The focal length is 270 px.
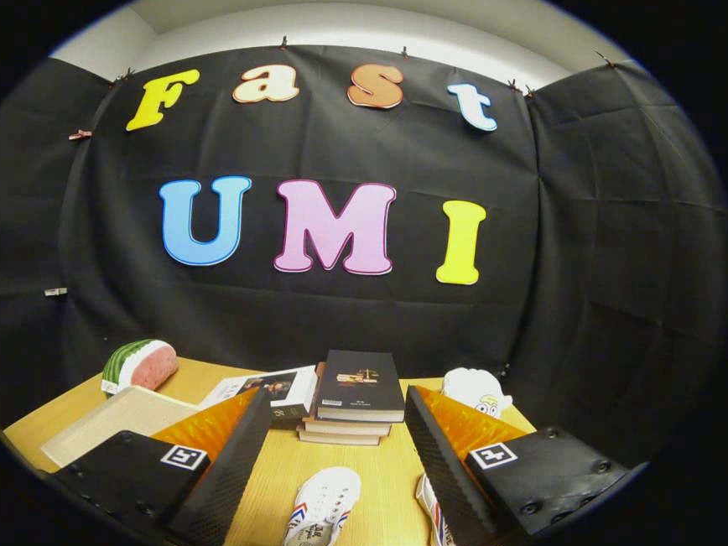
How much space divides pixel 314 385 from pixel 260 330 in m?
0.389

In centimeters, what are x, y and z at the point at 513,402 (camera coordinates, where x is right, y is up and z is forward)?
(64.4, -61.2, 91.2)

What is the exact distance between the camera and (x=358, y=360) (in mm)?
633

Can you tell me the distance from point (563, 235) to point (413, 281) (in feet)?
2.059

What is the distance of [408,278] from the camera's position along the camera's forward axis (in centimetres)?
87.9

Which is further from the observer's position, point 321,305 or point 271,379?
point 321,305

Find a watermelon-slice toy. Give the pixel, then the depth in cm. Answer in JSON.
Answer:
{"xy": [139, 366], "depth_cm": 44.8}

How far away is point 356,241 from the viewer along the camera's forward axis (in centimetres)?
84.4

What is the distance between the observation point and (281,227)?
808 mm

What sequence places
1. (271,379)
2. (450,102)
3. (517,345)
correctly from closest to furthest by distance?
1. (271,379)
2. (450,102)
3. (517,345)

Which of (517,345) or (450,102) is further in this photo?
(517,345)

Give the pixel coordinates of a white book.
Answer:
(273, 389)

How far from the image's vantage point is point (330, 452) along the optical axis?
42.1 centimetres

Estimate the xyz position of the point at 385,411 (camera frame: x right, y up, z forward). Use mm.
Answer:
(42, -281, 431)

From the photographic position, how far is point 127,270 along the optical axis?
28.60 inches

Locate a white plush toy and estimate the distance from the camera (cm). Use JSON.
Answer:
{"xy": [477, 391], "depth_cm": 52.4}

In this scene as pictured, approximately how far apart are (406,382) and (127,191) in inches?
48.59

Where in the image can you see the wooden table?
(269, 502)

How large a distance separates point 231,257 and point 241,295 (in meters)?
0.141

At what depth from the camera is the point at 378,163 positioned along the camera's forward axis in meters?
0.829

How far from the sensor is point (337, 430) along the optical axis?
0.440m
